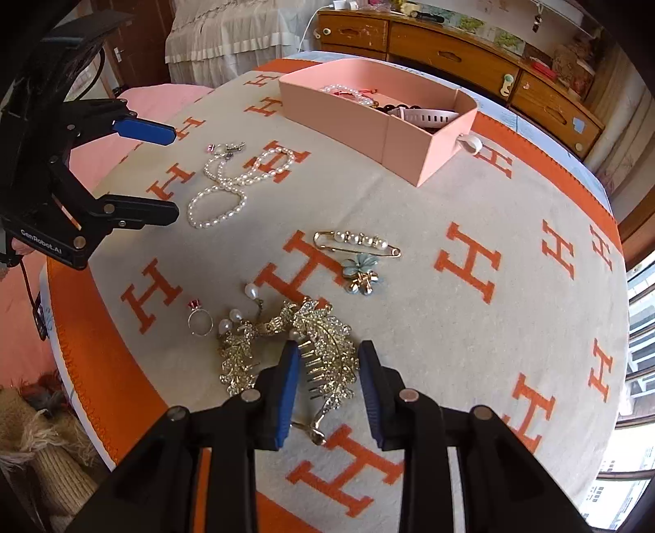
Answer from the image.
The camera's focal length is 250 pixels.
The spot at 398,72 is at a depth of 0.206 meters.
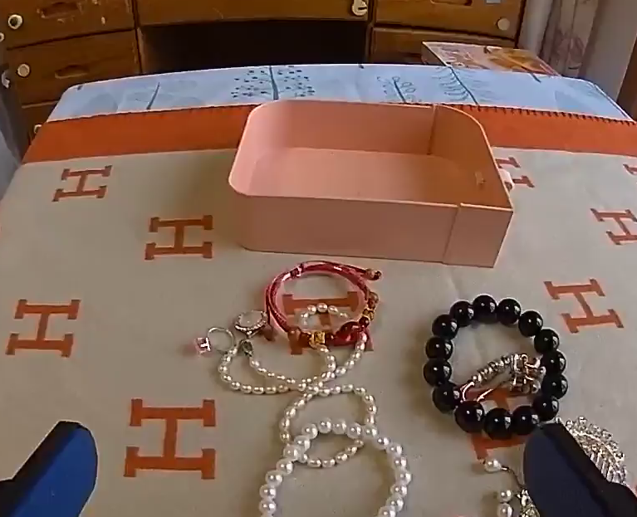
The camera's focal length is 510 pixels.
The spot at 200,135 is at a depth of 0.433 meters.
